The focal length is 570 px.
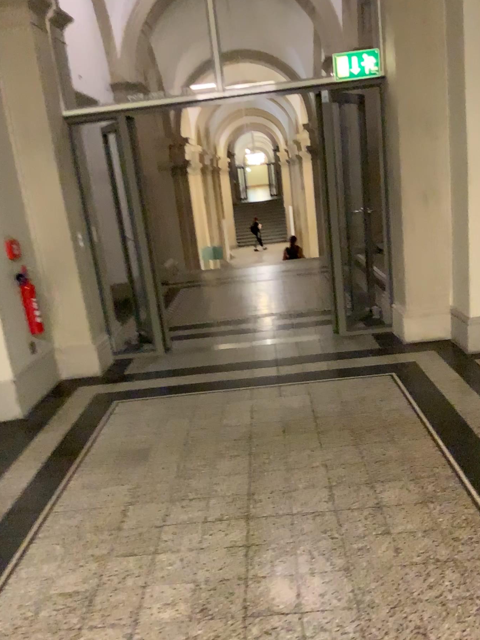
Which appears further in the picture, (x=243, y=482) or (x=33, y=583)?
(x=243, y=482)

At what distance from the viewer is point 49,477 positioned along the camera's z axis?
3212 mm

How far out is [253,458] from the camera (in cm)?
316

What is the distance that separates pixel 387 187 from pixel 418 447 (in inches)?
96.8

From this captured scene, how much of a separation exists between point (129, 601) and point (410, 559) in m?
1.10

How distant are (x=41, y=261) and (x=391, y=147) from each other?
119 inches

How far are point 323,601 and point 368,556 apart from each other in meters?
0.31

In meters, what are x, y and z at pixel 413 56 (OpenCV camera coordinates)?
(1.31, -1.99, 4.26)

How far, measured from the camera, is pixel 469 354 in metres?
4.29

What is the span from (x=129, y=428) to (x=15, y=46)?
297 centimetres

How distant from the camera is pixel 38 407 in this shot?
439cm

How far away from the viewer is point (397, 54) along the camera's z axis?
4.32 m

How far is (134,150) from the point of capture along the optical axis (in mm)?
4933

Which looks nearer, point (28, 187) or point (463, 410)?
point (463, 410)

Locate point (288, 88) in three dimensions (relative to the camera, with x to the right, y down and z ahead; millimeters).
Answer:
(401, -1909, 4666)

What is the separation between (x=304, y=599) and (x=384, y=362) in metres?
2.57

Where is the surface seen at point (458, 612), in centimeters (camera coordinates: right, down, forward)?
(75, 100, 193)

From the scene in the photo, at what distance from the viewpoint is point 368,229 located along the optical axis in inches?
196

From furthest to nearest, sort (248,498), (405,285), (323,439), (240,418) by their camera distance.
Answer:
(405,285) → (240,418) → (323,439) → (248,498)

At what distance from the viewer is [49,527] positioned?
8.92 ft

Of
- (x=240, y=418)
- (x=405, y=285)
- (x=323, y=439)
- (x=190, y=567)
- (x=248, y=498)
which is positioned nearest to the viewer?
(x=190, y=567)

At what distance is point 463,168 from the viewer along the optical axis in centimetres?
412
